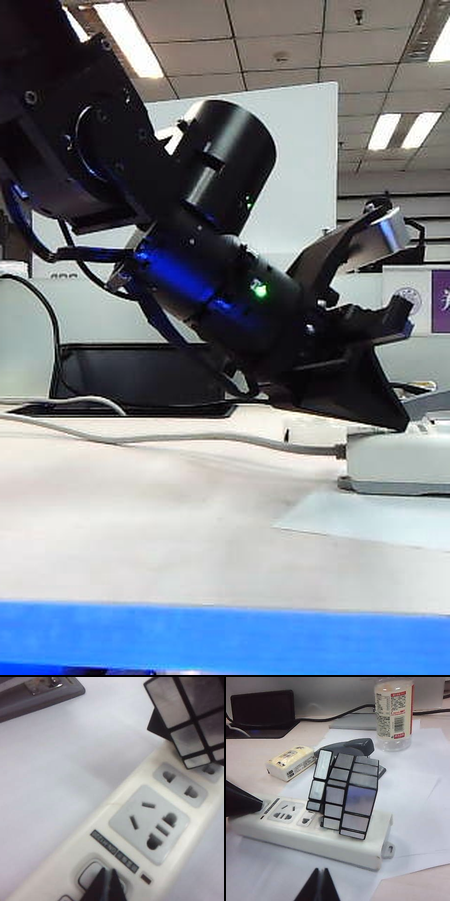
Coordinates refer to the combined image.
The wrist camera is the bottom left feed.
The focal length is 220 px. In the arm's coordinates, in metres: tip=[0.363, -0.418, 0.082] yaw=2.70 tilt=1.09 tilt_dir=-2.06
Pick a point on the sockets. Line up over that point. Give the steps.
Sockets: pixel (150, 823)
Where the gripper would land: (105, 890)
Error right in the picture ≈ 0.021 m
Error up in the picture ≈ 0.029 m
Picture right, in the arm's axes = (cos(yaw), sin(yaw)) = (cos(2.70), sin(2.70)) = (-0.904, 0.427)
Picture up, in the arm's axes = (-sin(yaw), cos(yaw)) = (-0.427, -0.904)
Move = error right · picture right + error up · picture up = 0.021 · (-0.904, 0.427) + 0.029 · (-0.427, -0.904) = (-0.031, -0.017) m
Target = tip + move = (0.363, -0.418) + (-0.031, -0.017) = (0.332, -0.435) m
Distance to move = √((-0.031)² + (-0.017)²) = 0.035 m
Lined up already (within 0.02 m)? 0.035 ≥ 0.02, so no
